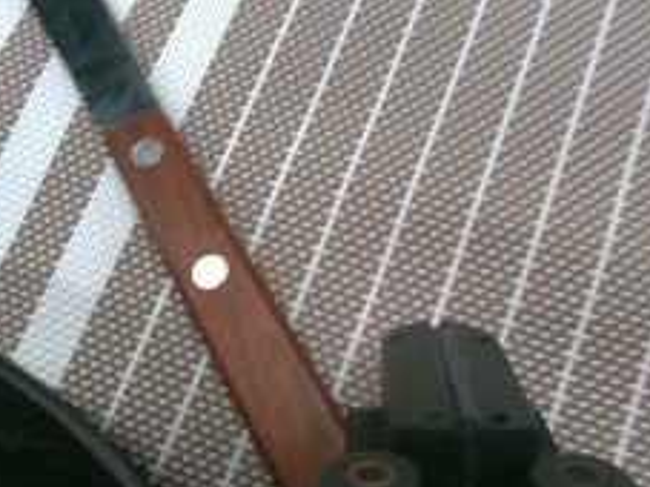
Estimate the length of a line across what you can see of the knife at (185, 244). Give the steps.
Actual size ≈ 1.3 cm
Opposite edges: (163, 256), (227, 224)
Apparent size = √((227 − 163)² + (256 − 224)²) = 72 px
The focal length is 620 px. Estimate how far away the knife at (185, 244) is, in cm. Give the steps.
Depth = focal length × actual size ÷ apparent size = 620 × 1.3 ÷ 72 = 11.2 cm
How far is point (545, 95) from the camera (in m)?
0.128
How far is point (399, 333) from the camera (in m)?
0.106
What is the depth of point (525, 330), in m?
0.117
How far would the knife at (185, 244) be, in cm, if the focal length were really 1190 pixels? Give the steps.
Depth = focal length × actual size ÷ apparent size = 1190 × 1.3 ÷ 72 = 21.5 cm
